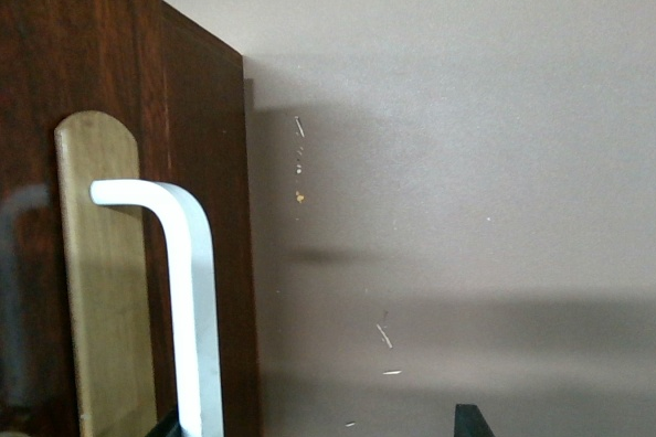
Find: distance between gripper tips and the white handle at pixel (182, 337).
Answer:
roughly 68 millimeters
